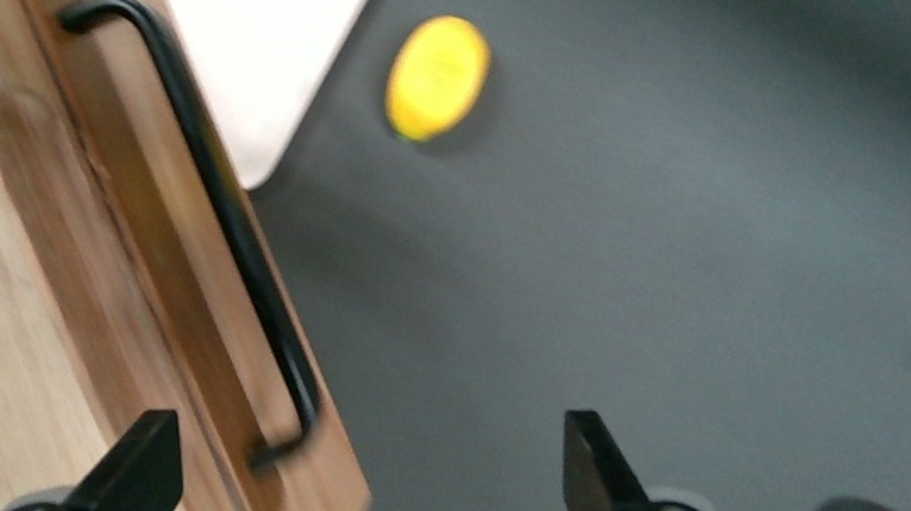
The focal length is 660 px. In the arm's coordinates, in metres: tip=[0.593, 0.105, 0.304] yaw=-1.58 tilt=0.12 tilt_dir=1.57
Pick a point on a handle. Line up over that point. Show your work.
Handle: pixel (87, 12)
Going straight down, the gripper lands at: (447, 214)
Offset right in the image ≈ -0.086 m
Offset up in the image ≈ 0.104 m
Image right, in the arm's axes = (cos(yaw), sin(yaw)) = (cos(-1.58), sin(-1.58)) = (-0.009, -1.000)
Image up, in the arm's axes = (-sin(yaw), cos(yaw)) = (1.000, -0.009)
Move = offset right · image right + offset up · image up = -0.086 · (-0.009, -1.000) + 0.104 · (1.000, -0.009) = (0.105, 0.085) m
New position = tip + move = (0.593, 0.105) + (0.105, 0.085) = (0.698, 0.190) m
Length of the move = √(0.105² + 0.085²) = 0.135 m
Lined up before moving (within 0.02 m)? 0.135 ≥ 0.02, so no
